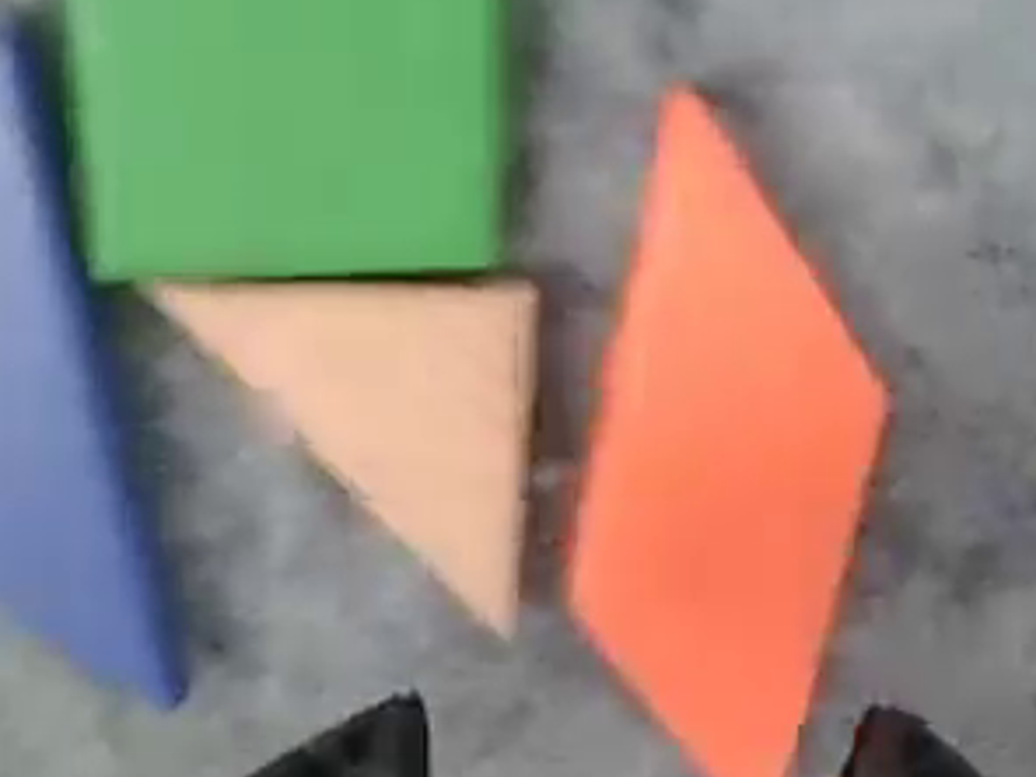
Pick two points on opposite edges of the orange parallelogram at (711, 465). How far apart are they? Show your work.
Real size ≈ 2.7 cm
Endpoints: (586, 437), (866, 500)
Apparent size = √((866 − 586)² + (500 − 437)²) = 287 px
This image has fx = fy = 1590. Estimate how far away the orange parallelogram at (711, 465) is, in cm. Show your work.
Distance from the camera = focal length × real size ÷ apparent size = 1590 × 2.7 ÷ 287 = 15.0 cm
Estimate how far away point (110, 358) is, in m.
0.147
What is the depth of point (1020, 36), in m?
0.141
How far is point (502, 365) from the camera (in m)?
0.145
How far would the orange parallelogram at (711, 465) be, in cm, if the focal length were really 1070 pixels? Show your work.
Distance from the camera = focal length × real size ÷ apparent size = 1070 × 2.7 ÷ 287 = 10.1 cm
